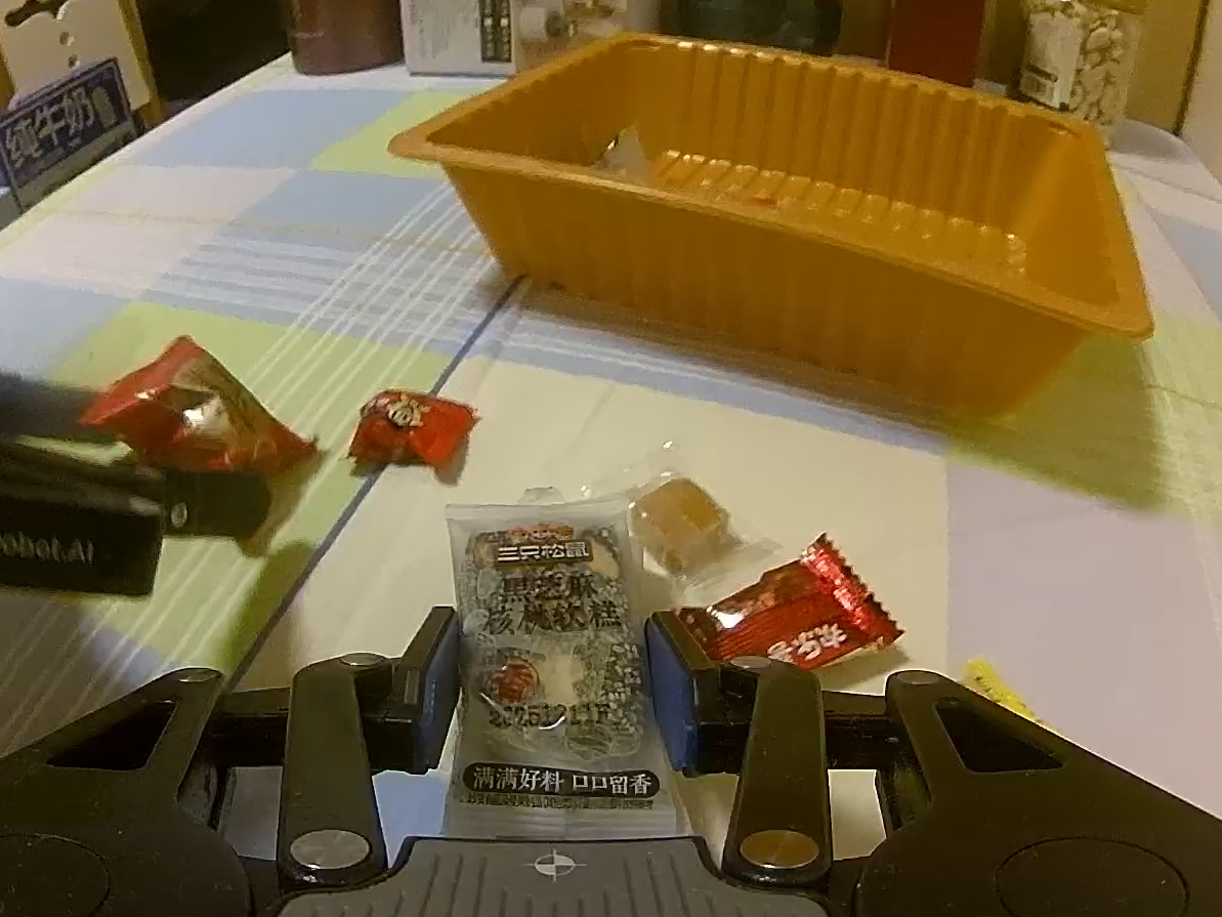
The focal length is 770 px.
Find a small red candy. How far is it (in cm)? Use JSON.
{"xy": [411, 438], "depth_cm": 23.7}
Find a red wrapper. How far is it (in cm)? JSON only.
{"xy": [793, 618], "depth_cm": 17.2}
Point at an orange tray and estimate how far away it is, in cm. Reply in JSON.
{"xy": [760, 290], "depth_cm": 24.8}
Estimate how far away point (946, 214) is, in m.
0.351
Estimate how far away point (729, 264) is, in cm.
24.6
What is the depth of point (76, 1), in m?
1.112
